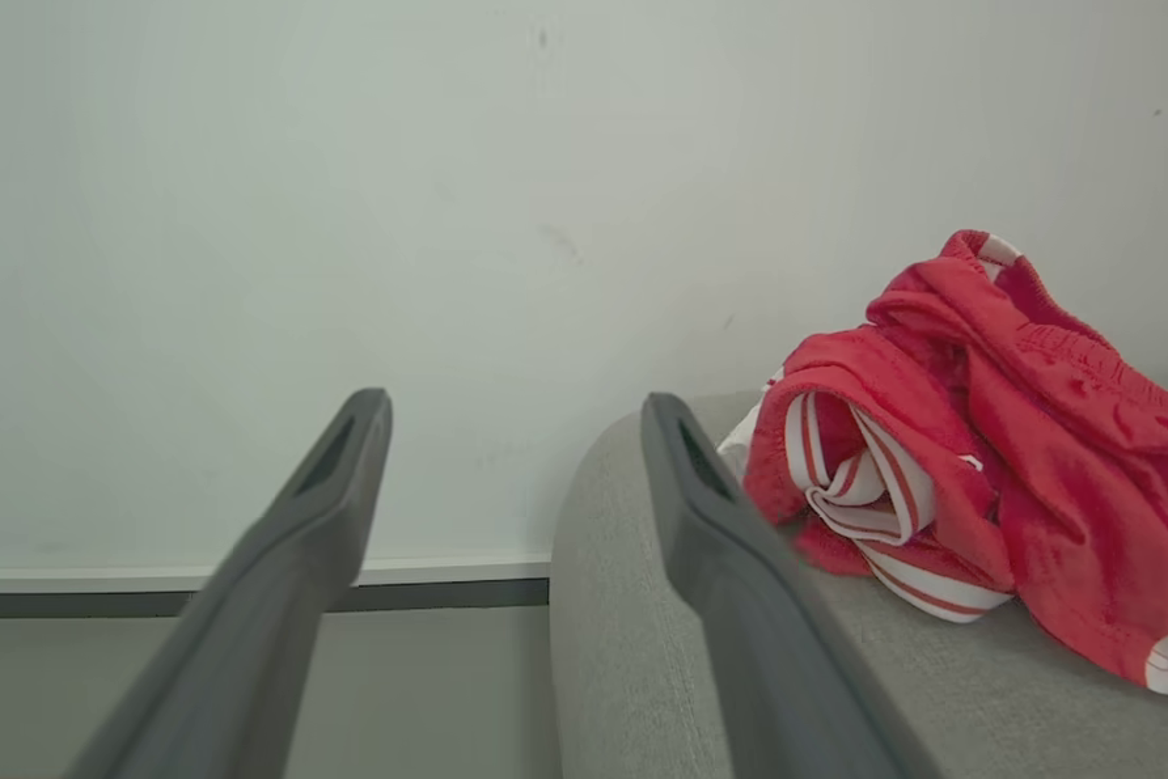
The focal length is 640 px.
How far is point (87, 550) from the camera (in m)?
0.700
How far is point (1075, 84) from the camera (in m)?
0.520
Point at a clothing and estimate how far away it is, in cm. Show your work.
Location: (997, 477)
Endpoints: (940, 618), (1133, 368)
Apparent span = sqrt((1133 - 940)**2 + (618 - 368)**2) = 316 px
Actual span ~ 13.0 cm
Distance from the camera = focal length * actual span / apparent span = 640 * 13.0 / 316 = 26.3 cm
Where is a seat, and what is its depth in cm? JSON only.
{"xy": [997, 711], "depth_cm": 23.6}
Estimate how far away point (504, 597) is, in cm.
74.2
